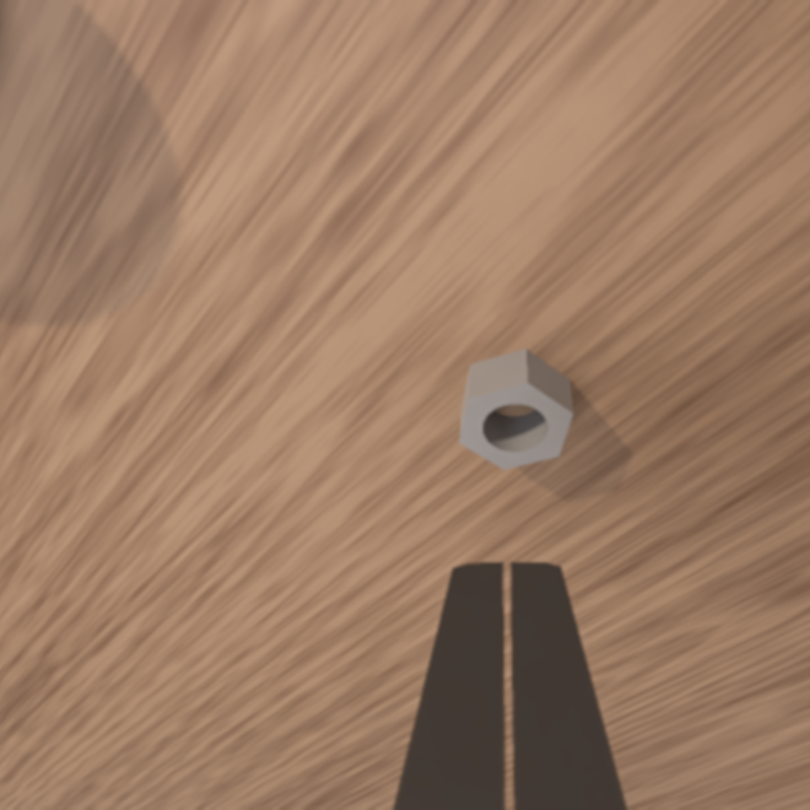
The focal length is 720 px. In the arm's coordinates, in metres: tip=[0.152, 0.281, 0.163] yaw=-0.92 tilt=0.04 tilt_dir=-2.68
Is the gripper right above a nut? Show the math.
Nut: pixel (517, 431)
Spot straight below the gripper: (505, 303)
Gap right in the picture ≈ 0.003 m
Gap up in the picture ≈ -0.036 m
Picture right, in the arm's axes = (cos(yaw), sin(yaw)) = (cos(-0.92), sin(-0.92)) = (0.606, -0.796)
Picture up, in the arm's axes = (-sin(yaw), cos(yaw)) = (0.796, 0.606)
Move = gap right × picture right + gap up × picture up = 0.003 × (0.606, -0.796) + (-0.036) × (0.796, 0.606) = (-0.027, -0.024) m
New position = tip + move = (0.152, 0.281) + (-0.027, -0.024) = (0.125, 0.257) m
Length of the move = √((-0.027)² + (-0.024)²) = 0.036 m
Lined up (within 0.02 m)? 0.036 ≥ 0.02, so no
